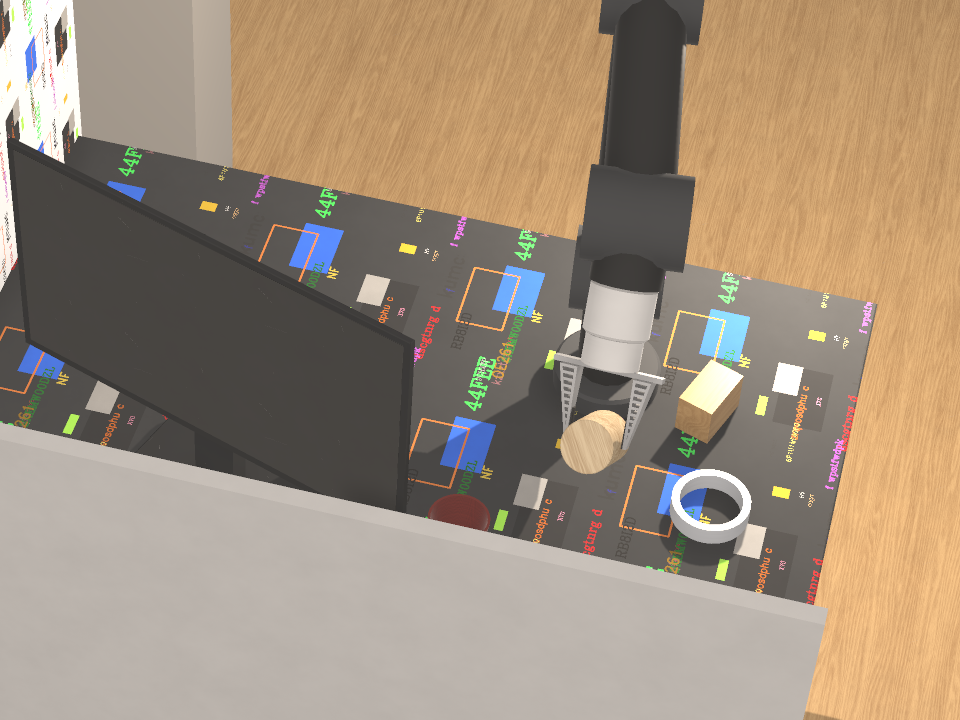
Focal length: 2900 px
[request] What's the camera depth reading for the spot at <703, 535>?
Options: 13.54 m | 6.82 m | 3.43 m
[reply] 3.43 m
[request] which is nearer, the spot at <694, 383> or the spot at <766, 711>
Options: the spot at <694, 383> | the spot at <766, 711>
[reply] the spot at <766, 711>
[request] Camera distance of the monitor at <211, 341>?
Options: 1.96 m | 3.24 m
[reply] 3.24 m
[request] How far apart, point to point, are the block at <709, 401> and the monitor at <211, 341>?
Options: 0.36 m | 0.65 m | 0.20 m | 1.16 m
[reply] 0.65 m
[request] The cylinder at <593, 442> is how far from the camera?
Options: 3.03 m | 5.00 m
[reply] 3.03 m
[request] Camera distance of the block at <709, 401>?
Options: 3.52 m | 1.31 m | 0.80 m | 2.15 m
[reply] 3.52 m
